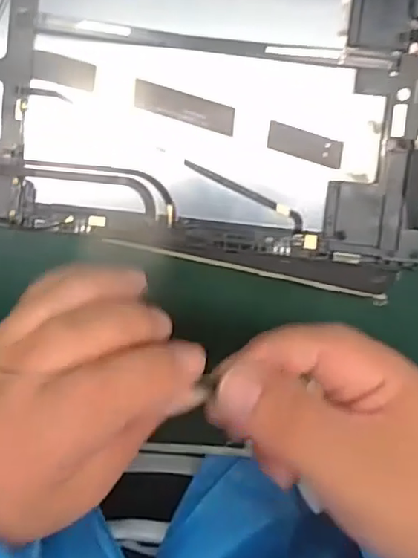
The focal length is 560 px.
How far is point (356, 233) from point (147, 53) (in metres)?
0.12

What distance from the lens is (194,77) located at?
0.791ft

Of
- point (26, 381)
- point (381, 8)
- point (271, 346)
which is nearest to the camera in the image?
point (26, 381)

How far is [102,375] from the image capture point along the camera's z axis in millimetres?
179

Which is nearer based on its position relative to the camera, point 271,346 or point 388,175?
point 271,346

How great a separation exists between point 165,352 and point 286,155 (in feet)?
0.36

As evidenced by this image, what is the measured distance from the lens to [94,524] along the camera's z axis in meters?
0.26

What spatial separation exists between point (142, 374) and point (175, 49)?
0.14 m

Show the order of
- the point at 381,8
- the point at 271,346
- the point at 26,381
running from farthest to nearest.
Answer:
the point at 381,8 > the point at 271,346 > the point at 26,381

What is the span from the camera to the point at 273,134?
0.812ft

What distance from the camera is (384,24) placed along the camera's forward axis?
23.9cm

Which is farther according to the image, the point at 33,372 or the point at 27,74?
the point at 27,74

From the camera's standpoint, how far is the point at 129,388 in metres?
0.18

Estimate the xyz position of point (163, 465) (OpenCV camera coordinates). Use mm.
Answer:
(-25, 95, 307)

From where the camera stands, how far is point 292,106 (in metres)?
0.25

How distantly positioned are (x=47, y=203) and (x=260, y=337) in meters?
0.12

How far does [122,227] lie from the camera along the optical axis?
253 mm

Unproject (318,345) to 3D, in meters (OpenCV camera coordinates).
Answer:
(0.037, 0.022, 0.203)

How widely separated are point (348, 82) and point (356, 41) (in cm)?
1.8

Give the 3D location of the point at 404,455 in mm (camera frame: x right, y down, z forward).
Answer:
(61, 55, 197)

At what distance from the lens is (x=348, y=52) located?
0.790 feet

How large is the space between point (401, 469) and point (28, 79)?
0.688 feet

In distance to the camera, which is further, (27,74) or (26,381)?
(27,74)
